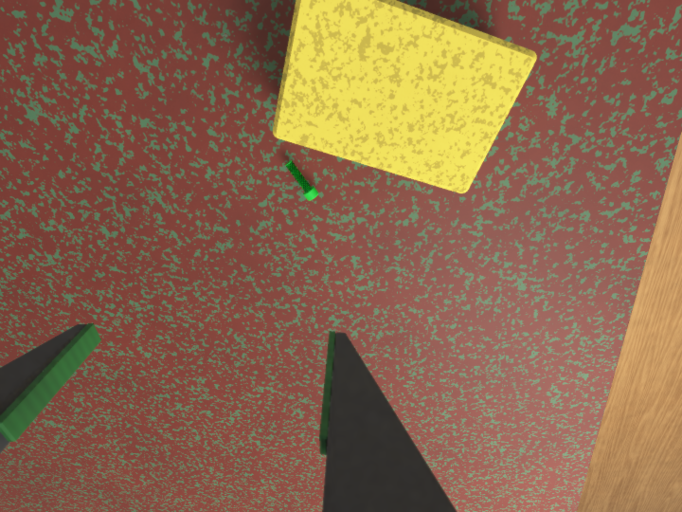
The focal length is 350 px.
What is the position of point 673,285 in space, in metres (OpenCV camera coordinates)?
(0.994, 0.089, 1.057)

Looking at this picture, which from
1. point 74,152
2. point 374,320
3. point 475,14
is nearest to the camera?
point 475,14

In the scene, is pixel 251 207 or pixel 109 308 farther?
pixel 109 308

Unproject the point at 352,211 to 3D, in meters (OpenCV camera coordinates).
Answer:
(0.007, -0.027, 0.213)

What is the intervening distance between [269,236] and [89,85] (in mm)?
120

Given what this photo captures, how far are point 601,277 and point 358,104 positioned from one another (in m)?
0.203

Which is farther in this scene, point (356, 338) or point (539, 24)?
point (356, 338)

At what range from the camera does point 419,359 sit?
0.926 ft

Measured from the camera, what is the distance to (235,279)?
9.61 inches

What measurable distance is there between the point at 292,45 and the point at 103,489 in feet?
1.752

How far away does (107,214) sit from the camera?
0.220 meters

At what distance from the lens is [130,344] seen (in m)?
0.284

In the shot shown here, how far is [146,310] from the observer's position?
0.263 metres

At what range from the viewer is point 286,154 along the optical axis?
0.195m

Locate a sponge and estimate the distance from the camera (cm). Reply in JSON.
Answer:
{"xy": [397, 88], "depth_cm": 13.9}

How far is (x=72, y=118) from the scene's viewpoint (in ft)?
0.619

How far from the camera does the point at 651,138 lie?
0.607 ft

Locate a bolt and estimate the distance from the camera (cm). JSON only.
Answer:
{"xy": [301, 180], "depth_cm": 19.7}

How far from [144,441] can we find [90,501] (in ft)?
0.592
